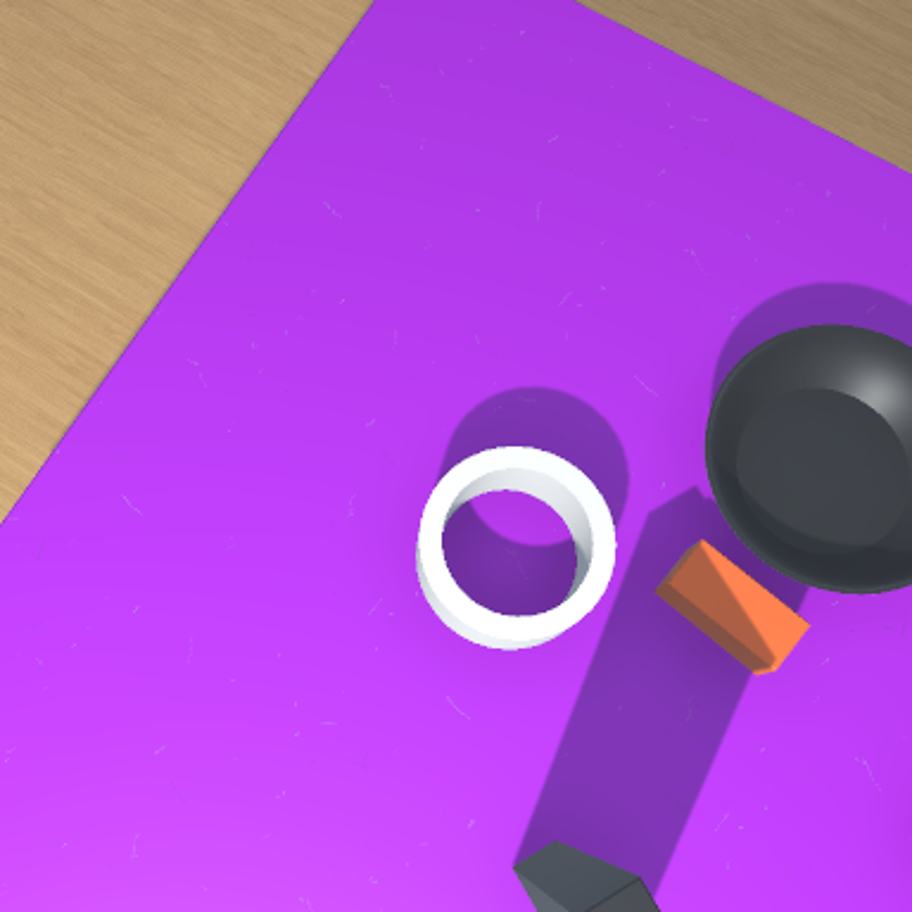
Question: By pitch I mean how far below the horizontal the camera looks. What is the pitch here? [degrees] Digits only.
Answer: 74

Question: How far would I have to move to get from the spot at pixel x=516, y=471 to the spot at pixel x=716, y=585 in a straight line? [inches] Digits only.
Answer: 4.6

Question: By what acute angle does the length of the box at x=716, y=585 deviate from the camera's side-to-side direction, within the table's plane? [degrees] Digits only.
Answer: 40

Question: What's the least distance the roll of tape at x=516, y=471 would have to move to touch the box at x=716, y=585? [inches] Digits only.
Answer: 1.2

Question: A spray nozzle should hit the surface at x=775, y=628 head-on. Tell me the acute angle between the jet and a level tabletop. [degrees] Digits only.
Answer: 90

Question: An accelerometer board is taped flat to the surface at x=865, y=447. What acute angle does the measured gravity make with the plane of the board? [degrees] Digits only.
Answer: 90

